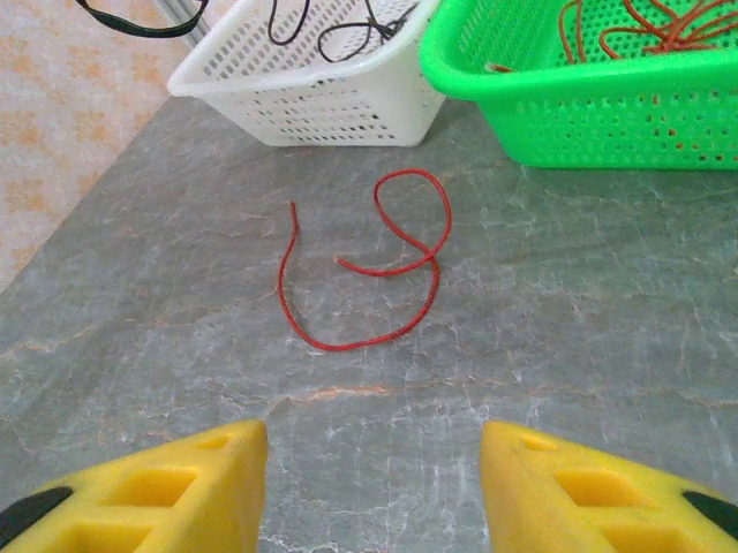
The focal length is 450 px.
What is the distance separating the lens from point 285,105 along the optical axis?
0.36 meters

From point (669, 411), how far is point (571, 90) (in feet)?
0.50

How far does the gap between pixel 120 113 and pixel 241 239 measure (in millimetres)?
488

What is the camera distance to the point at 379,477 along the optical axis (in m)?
0.24

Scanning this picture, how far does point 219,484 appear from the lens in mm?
67

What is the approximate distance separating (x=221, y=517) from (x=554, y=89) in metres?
0.22

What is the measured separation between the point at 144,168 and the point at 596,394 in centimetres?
59.2

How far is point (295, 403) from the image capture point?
0.29 metres

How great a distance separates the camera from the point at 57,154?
0.66 metres

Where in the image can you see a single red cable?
(381, 271)

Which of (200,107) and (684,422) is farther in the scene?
(200,107)

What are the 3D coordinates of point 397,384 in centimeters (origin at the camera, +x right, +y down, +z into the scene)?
(1.4, 6.5, 26.5)

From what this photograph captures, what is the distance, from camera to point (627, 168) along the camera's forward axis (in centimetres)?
27.9

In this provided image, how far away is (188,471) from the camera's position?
70mm

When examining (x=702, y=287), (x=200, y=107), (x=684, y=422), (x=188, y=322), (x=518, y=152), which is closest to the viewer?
(x=684, y=422)

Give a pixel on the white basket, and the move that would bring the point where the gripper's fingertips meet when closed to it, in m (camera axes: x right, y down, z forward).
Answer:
[336,104], offset (-0.029, -0.162, 0.245)

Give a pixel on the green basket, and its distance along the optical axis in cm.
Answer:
(600, 110), 22.6 cm

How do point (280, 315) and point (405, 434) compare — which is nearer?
point (405, 434)

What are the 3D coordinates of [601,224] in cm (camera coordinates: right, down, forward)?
(13.5, -2.9, 26.6)

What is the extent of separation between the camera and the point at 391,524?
22.3 centimetres
